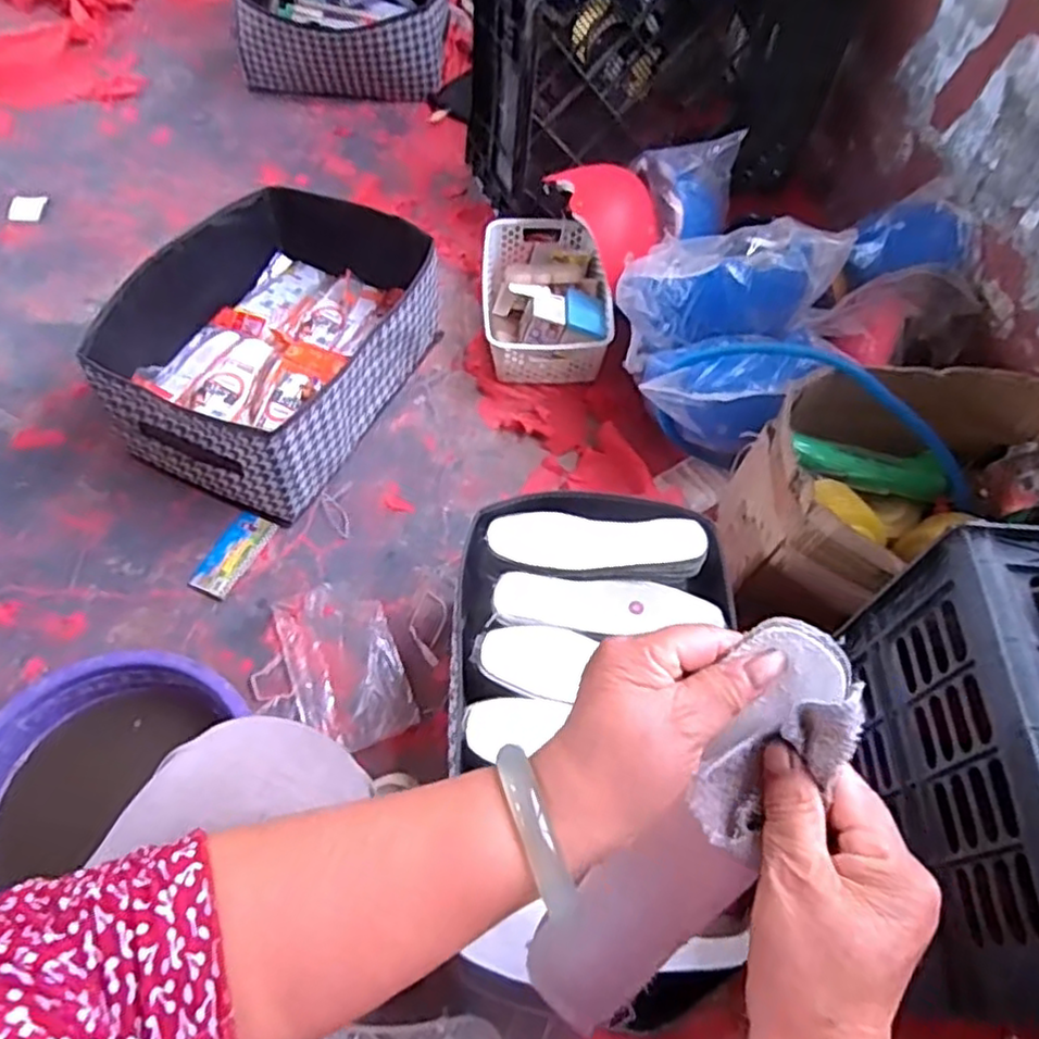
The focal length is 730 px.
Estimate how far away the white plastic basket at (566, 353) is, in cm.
117.9
